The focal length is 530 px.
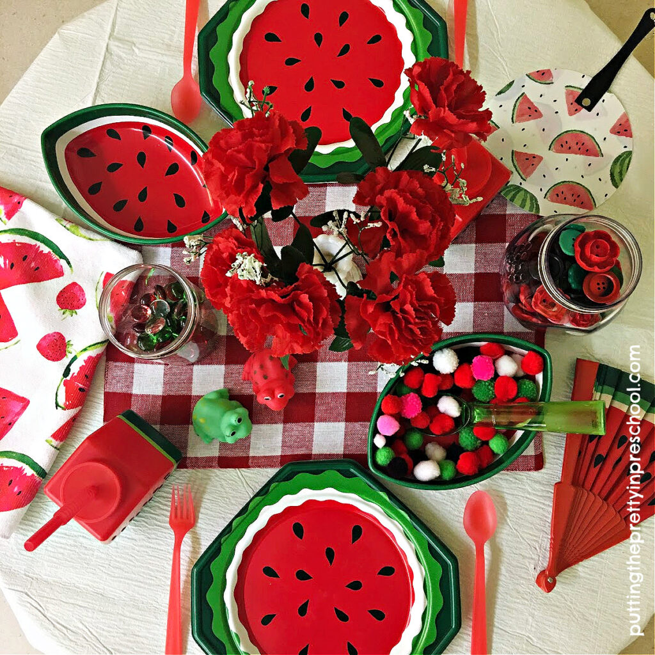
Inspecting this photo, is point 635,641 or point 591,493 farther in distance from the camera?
point 635,641

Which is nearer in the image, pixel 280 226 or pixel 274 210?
pixel 274 210

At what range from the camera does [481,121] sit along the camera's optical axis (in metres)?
0.47

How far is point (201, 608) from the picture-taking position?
80 cm

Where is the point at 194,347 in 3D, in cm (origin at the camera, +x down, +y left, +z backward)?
(3, 20, -80)

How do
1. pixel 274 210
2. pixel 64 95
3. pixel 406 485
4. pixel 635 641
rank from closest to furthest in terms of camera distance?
pixel 274 210 → pixel 406 485 → pixel 64 95 → pixel 635 641

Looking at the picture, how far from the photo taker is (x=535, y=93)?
839 millimetres

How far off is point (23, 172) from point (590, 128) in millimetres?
919

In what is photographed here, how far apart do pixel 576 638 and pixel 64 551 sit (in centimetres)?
80

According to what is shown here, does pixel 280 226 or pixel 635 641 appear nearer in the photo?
pixel 280 226

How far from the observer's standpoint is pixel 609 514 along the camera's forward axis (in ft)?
2.61

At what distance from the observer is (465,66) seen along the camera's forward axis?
2.82 feet

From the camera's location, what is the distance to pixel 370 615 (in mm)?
798

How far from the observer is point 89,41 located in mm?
895

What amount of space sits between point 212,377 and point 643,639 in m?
1.15

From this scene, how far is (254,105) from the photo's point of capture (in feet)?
1.56

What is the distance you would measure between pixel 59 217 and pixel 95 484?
0.43 meters

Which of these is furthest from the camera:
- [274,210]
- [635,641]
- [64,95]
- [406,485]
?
[635,641]

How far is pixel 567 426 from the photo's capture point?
739mm

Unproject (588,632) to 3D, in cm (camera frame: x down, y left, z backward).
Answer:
(46, -39, -80)

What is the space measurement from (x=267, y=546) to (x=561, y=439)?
1.58 ft

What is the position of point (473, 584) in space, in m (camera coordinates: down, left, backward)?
(0.39, -0.22, -0.81)

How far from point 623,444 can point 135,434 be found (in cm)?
73
